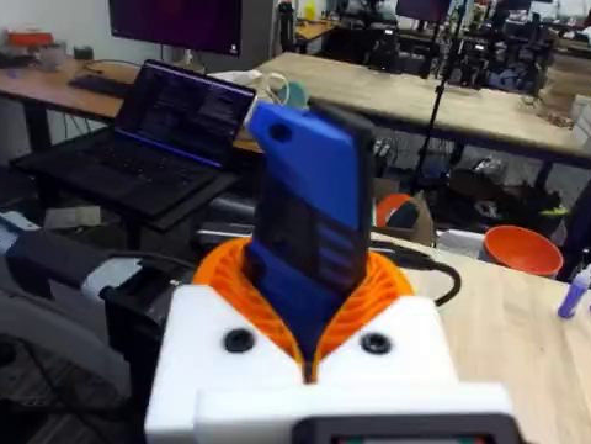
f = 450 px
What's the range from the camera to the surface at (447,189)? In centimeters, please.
244.8 centimeters
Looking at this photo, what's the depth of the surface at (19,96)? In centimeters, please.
153.6 centimeters
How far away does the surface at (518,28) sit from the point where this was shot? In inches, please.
166.0 inches
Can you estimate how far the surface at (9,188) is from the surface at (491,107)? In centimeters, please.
203.5 centimeters
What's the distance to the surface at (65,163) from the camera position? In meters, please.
0.888 meters
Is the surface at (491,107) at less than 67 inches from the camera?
No
